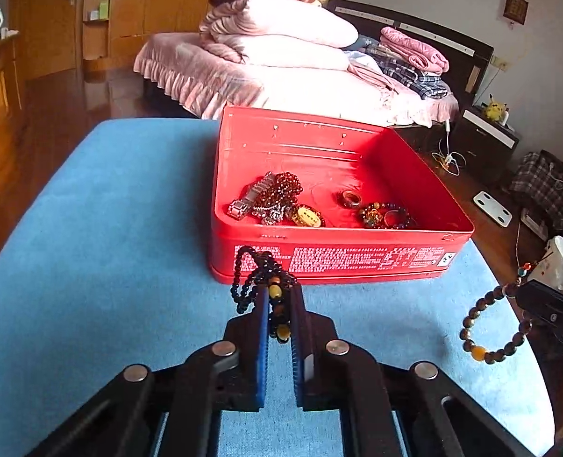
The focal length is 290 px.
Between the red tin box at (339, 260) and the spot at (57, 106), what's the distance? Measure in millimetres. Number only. 2567
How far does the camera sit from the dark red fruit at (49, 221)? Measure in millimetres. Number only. Not in frame
